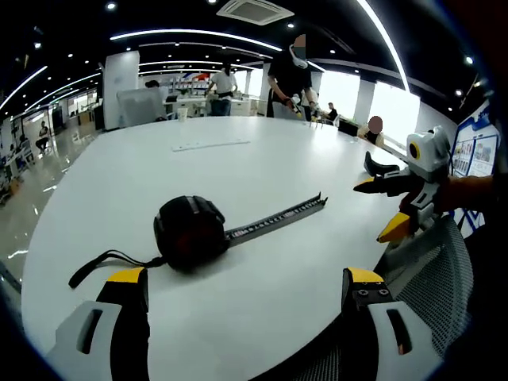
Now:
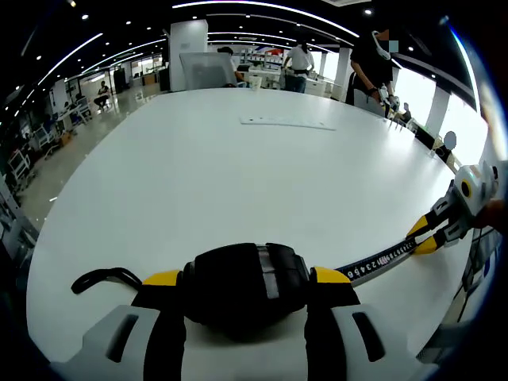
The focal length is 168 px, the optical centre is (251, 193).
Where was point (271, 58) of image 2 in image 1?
[198, 84]
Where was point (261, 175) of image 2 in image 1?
[192, 185]
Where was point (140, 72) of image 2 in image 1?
[75, 110]
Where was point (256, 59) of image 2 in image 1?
[184, 86]
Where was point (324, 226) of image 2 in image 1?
[241, 206]
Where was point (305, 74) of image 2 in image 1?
[230, 96]
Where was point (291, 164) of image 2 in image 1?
[213, 174]
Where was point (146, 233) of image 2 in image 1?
[120, 235]
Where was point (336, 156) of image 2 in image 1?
[250, 162]
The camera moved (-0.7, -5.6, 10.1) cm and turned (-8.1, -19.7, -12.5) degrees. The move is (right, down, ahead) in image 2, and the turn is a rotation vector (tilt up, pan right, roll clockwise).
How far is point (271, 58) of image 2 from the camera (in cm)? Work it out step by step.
Same point in image 1: (198, 84)
Lens distortion: too large to triangulate
Depth ≈ 435.3 cm
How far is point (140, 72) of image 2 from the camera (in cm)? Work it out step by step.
Same point in image 1: (75, 110)
Lens distortion: too large to triangulate
Depth ≈ 347.6 cm
